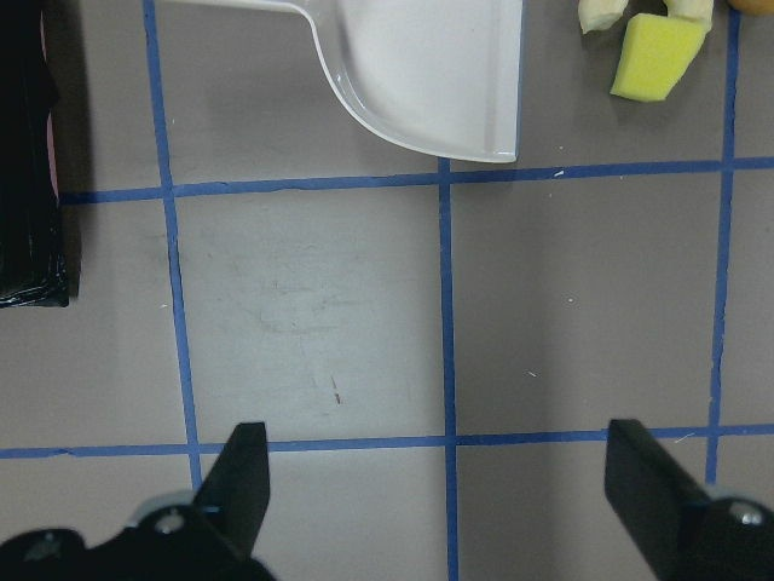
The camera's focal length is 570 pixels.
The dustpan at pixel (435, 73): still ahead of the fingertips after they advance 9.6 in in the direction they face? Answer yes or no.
yes
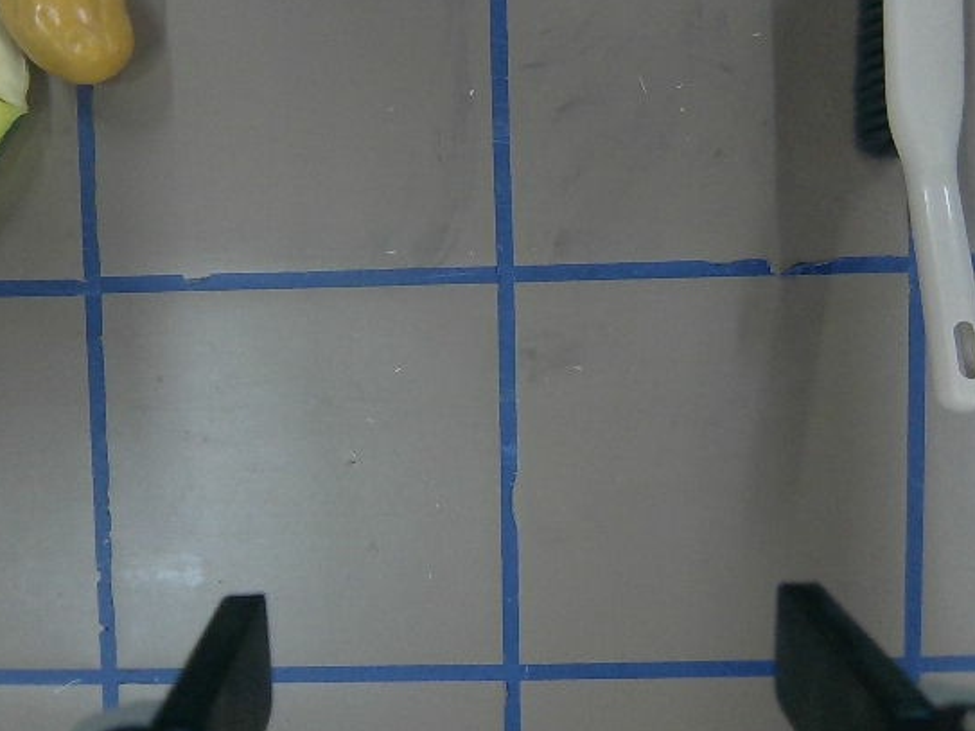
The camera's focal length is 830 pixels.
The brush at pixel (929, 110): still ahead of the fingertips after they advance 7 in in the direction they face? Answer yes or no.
yes
